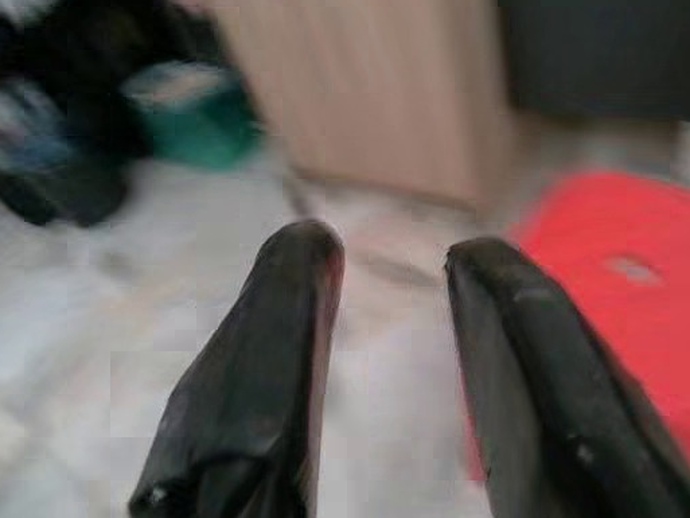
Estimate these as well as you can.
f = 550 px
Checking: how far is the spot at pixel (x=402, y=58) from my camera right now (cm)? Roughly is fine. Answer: around 101 cm
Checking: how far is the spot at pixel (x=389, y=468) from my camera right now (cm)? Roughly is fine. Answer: around 95 cm
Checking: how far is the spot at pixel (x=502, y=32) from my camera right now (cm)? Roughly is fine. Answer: around 104 cm
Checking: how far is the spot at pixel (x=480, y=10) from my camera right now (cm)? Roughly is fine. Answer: around 99 cm
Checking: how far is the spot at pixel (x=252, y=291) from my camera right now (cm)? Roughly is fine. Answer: around 7 cm
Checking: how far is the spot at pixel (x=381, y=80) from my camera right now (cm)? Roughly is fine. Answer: around 108 cm
